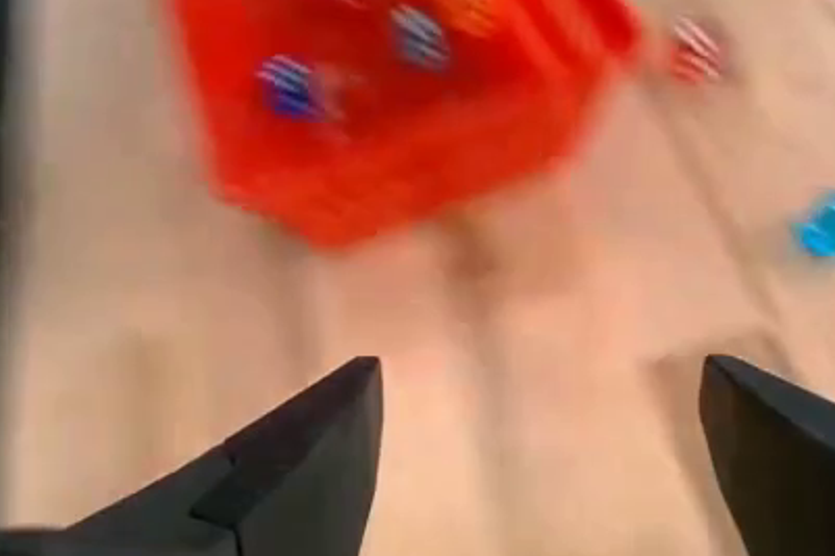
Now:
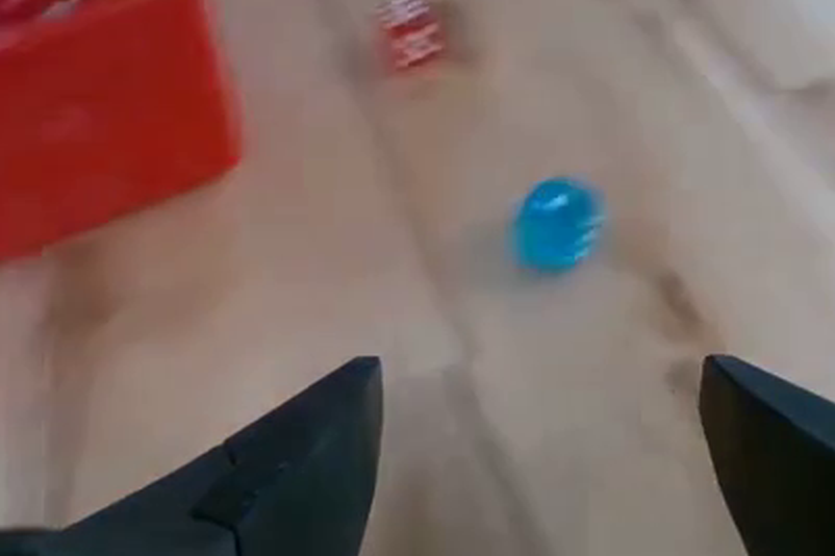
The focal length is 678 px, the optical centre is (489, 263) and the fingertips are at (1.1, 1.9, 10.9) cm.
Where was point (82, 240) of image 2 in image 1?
[453, 210]
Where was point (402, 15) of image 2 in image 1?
[686, 34]
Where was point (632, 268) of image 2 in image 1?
out of view
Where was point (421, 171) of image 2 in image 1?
[714, 171]
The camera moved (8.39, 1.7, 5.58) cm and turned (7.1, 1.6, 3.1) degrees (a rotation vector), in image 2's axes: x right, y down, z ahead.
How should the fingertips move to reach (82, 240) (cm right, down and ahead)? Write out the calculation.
Same point in image 1: (453, 210)
Lens distortion: small
Corrected for the turn = (453, 210) rotated by (-7.1, -1.6, -3.1) degrees = (434, 297)
Shift in x = 434 - 82 = 352 px
Pixels from centre = 434 - 489 = -55 px
Depth = (focal length · move right - pixels from centre · move ahead) / shift = (678 · 8.39 - (-55) · 5.58) / 352 = (5688.42 - (-306.9)) / 352 = 5995.32 / 352 = 17.0 cm
Right of the camera = (x - centre x) · depth / focal length = (82 - 489) · 17.0 / 678 = -10.2 cm
Down from the camera = (y - centre y) · depth / focal length = (240 - 263) · 17.0 / 678 = -0.6 cm
From the fingertips = (right, down, depth) - fingertips = (-10.2, -0.6, 17.0) - (1.1, 1.9, 10.9) = (-11.3, -2.5, 6.1) cm
Between the fingers? no
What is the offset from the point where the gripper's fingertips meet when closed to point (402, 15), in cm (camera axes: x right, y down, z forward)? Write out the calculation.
Same point in image 1: (686, 34)
Lens distortion: small
Corrected for the turn = (686, 34) rotated by (-7.1, -1.6, -3.1) degrees = (649, 116)
Shift in x = 649 - 402 = 247 px
Pixels from centre = 649 - 489 = 160 px
Depth = (focal length · move right - pixels from centre · move ahead) / shift = (678 · 8.39 - 160 · 5.58) / 247 = (5688.42 - 892.8) / 247 = 4795.62 / 247 = 19.4 cm
Right of the camera = (x - centre x) · depth / focal length = (402 - 489) · 19.4 / 678 = -2.5 cm
Down from the camera = (y - centre y) · depth / focal length = (15 - 263) · 19.4 / 678 = -7.1 cm
From the fingertips = (right, down, depth) - fingertips = (-2.5, -7.1, 19.4) - (1.1, 1.9, 10.9) = (-3.6, -9.0, 8.5) cm
Between the fingers? no
